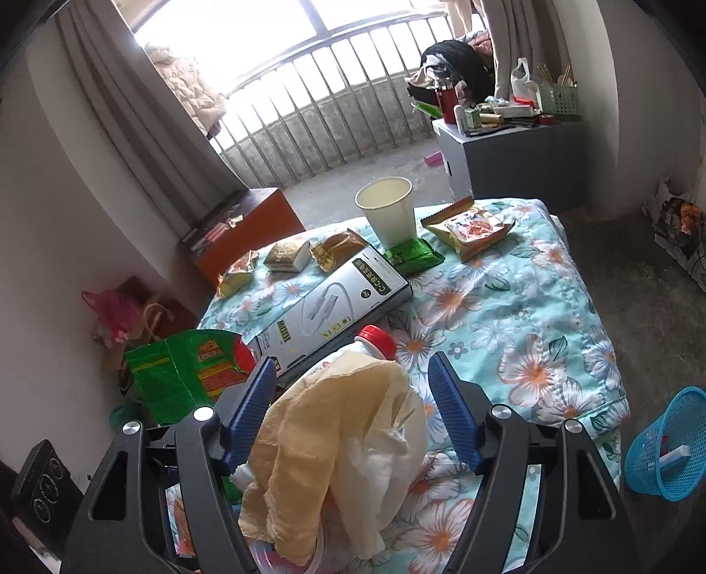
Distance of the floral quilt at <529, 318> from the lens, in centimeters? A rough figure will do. 23 centimetres
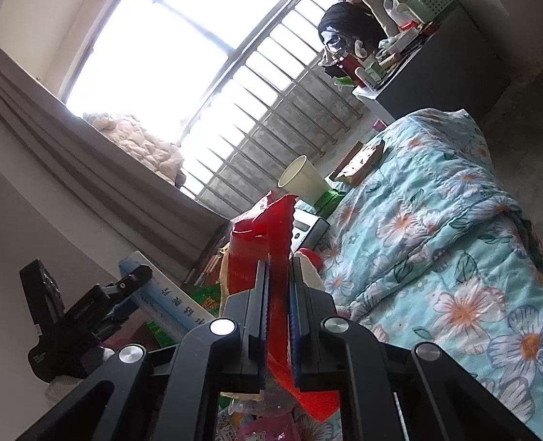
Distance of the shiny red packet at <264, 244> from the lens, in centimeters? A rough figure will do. 14 centimetres
